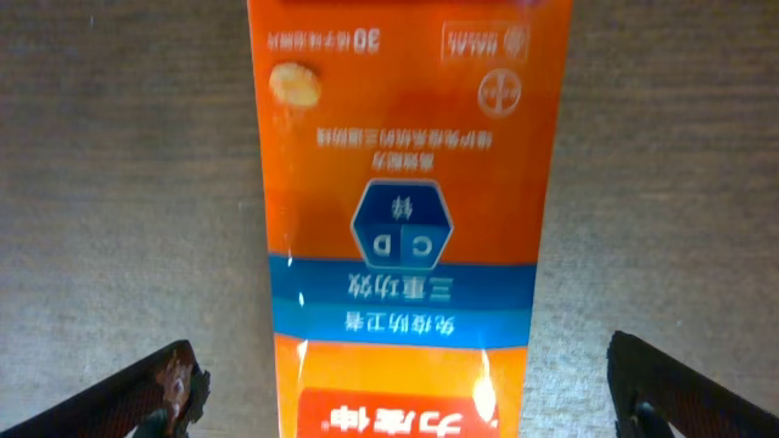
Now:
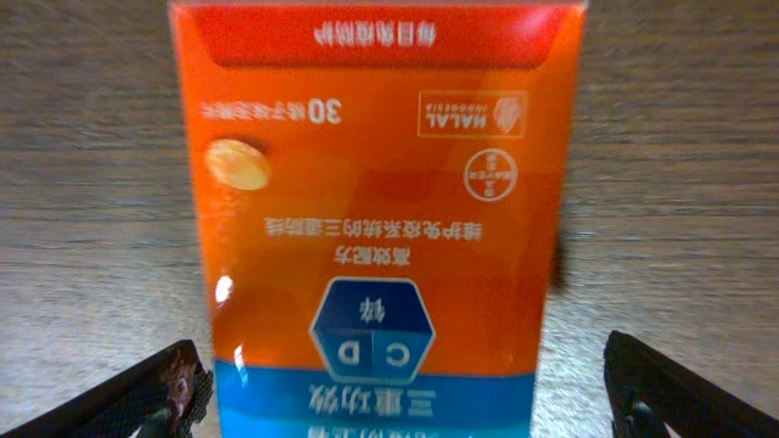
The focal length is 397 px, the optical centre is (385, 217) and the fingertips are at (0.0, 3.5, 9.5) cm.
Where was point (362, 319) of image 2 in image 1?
[393, 215]
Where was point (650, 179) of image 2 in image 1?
[641, 118]
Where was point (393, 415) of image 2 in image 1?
[417, 300]
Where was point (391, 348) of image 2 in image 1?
[417, 240]
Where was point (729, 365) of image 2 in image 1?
[708, 288]
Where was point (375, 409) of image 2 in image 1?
[402, 294]
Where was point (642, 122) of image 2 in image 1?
[634, 66]
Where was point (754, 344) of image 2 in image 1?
[730, 269]
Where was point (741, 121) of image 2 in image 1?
[722, 65]
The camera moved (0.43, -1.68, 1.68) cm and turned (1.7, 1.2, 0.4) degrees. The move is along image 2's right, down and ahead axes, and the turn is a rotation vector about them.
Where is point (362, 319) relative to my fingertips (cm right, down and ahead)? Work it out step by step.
In image 1: (393, 215)
Lens distortion: small
Without the rotation = (393, 215) rotated by (-1.7, -1.2, -0.4) degrees = (385, 227)
Parallax in y = 227 - 319 = -92 px
Pixels from centre = 227 - 217 = 10 px
Depth = (focal length · move down - pixels from centre · move ahead) / parallax = (397 · (-1.68) - 10 · 1.68) / (-92) = (-666.96 - 16.8) / (-92) = -683.76 / (-92) = 7.4 cm
Right of the camera = (x - centre x) · depth / focal length = (362 - 385) · 7.4 / 397 = -0.4 cm
Down from the camera = (y - centre y) · depth / focal length = (319 - 217) · 7.4 / 397 = 1.9 cm
From the fingertips = (right, down, depth) - fingertips = (-0.4, 1.9, 7.4) - (0.0, 3.5, 9.5) = (-0.4, -1.6, -2.1) cm
Is that point where the fingertips would close? no
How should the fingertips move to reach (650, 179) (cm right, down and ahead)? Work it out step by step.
In image 1: (641, 118)
Lens distortion: small
Without the rotation = (641, 118) rotated by (-1.7, -1.2, -0.4) degrees = (627, 130)
Parallax in y = 130 - 179 = -49 px
Pixels from centre = 130 - 217 = -87 px
Depth = (focal length · move down - pixels from centre · move ahead) / parallax = (397 · (-1.68) - (-87) · 1.68) / (-49) = (-666.96 - (-146.16)) / (-49) = -520.8 / (-49) = 10.6 cm
Right of the camera = (x - centre x) · depth / focal length = (650 - 385) · 10.6 / 397 = 7.1 cm
Down from the camera = (y - centre y) · depth / focal length = (179 - 217) · 10.6 / 397 = -1.0 cm
From the fingertips = (right, down, depth) - fingertips = (7.1, -1.0, 10.6) - (0.0, 3.5, 9.5) = (7.1, -4.5, 1.1) cm
Is that point where the fingertips would close? no
